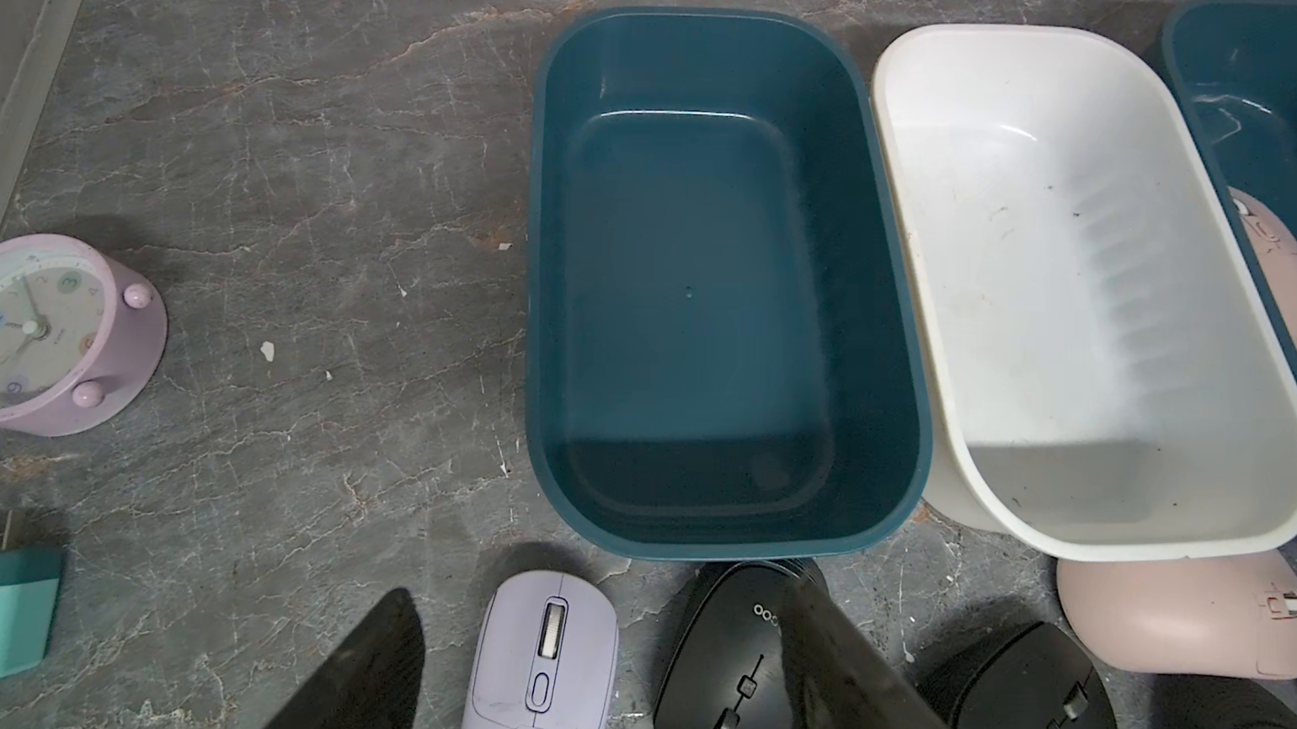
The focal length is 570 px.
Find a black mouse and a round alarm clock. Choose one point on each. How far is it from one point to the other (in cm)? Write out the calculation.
Black mouse: at (1022, 699), depth ≈ 23.5 cm
Round alarm clock: at (40, 335), depth ≈ 26.0 cm
Difference in the image plane ≈ 45.6 cm
Depth difference = 26.0 - 23.5 = 2.5 cm
Straight-line distance = √(difference in the image plane² + depth difference²) = √(45.6² + 2.5²) = 45.7 cm
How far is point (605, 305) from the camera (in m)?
0.302
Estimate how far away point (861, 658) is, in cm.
7.4
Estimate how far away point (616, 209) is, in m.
0.321
